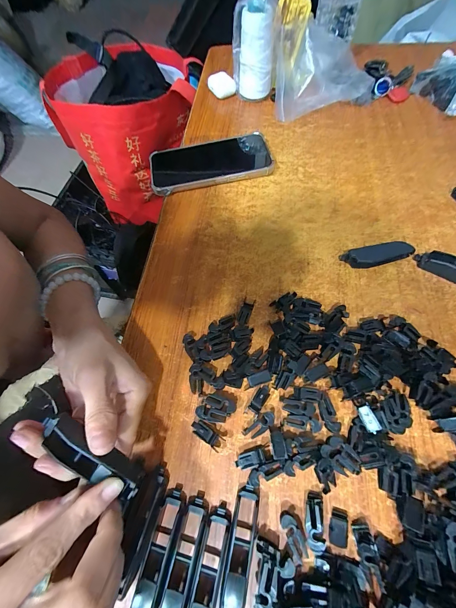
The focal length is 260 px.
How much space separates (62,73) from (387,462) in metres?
0.875

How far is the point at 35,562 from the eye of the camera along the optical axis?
12.6 cm

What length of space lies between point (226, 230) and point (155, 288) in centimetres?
11.2

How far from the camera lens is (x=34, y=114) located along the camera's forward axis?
139.3cm

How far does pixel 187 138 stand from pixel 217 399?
37.7 centimetres

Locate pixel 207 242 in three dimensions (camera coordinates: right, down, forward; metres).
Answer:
(-0.025, -0.074, 0.313)

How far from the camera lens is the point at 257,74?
40.1cm

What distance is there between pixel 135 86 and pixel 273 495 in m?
0.729

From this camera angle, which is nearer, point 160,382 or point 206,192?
point 160,382

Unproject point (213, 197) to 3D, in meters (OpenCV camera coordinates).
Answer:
(-0.020, -0.142, 0.344)

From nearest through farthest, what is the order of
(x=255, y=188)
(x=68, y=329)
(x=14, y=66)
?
(x=68, y=329)
(x=255, y=188)
(x=14, y=66)

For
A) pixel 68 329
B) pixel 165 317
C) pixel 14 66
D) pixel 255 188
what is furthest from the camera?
pixel 14 66

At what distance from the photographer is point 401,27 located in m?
0.882

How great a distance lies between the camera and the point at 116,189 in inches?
24.57

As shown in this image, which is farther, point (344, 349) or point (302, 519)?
point (344, 349)

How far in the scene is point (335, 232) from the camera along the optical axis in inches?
12.25

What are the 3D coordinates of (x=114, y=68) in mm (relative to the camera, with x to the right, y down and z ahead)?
(-249, -517, 569)

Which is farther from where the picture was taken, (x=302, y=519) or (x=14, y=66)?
(x=14, y=66)

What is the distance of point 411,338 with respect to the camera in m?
0.241

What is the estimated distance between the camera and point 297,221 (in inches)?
12.64

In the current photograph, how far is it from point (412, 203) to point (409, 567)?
356 millimetres

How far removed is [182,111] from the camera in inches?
22.02

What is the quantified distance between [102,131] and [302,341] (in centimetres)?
54.8
